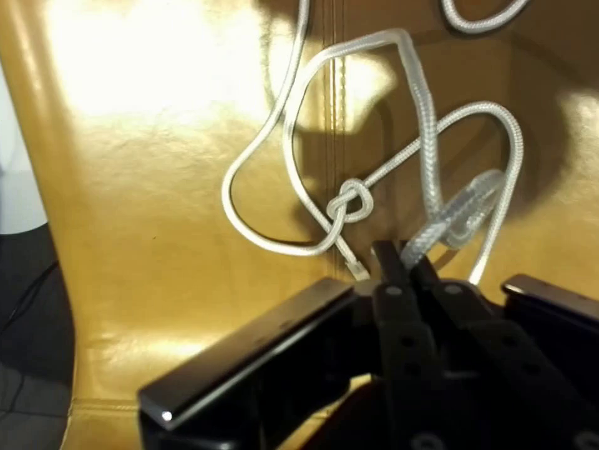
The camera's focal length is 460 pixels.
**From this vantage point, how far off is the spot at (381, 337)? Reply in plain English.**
The spot at (381, 337) sits 10 cm from the camera.

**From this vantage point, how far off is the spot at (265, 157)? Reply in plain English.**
The spot at (265, 157) sits 30 cm from the camera.

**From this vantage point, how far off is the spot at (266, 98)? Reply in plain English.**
The spot at (266, 98) sits 29 cm from the camera.

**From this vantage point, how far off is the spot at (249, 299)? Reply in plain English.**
The spot at (249, 299) sits 34 cm from the camera.

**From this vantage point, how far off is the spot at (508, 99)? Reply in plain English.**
The spot at (508, 99) sits 26 cm from the camera.

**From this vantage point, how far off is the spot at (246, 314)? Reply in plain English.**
The spot at (246, 314) sits 35 cm from the camera.

